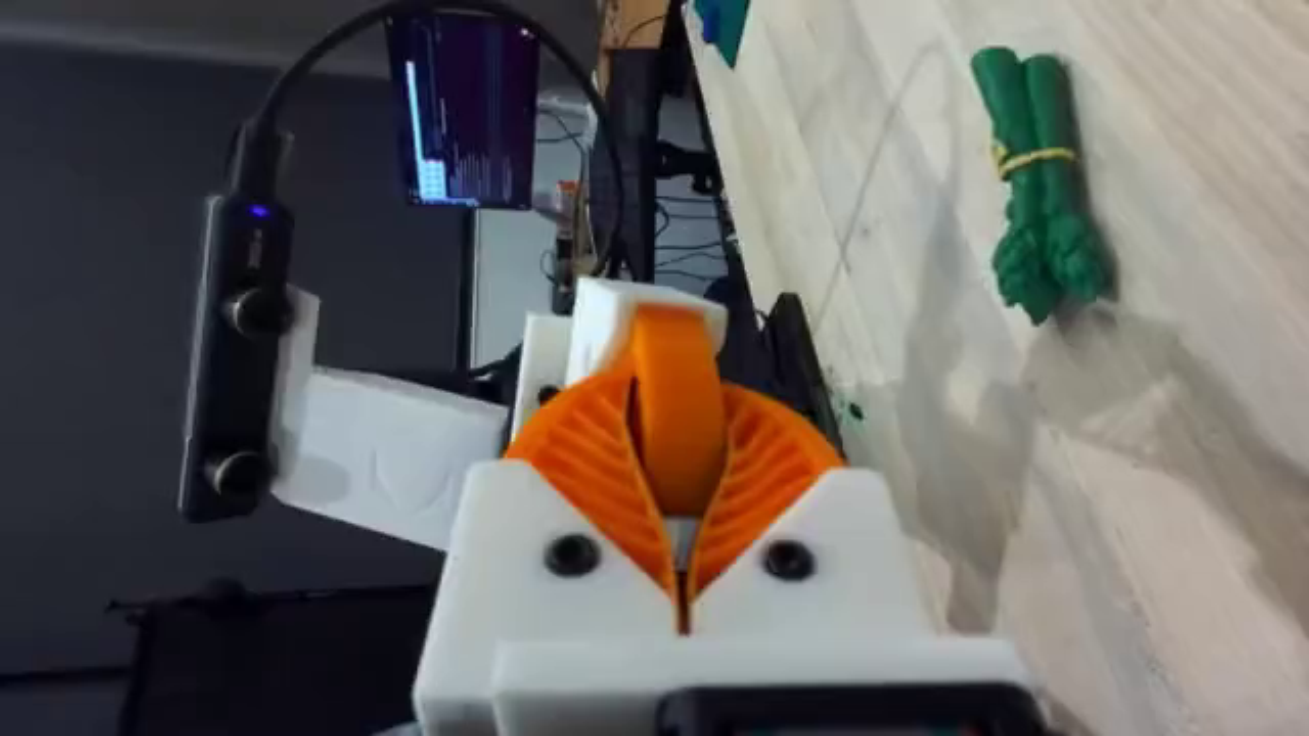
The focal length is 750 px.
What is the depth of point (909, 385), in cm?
36.9
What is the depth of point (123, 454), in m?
1.555
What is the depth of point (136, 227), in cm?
168.3
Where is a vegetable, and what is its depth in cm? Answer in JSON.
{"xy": [1029, 185], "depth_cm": 26.3}
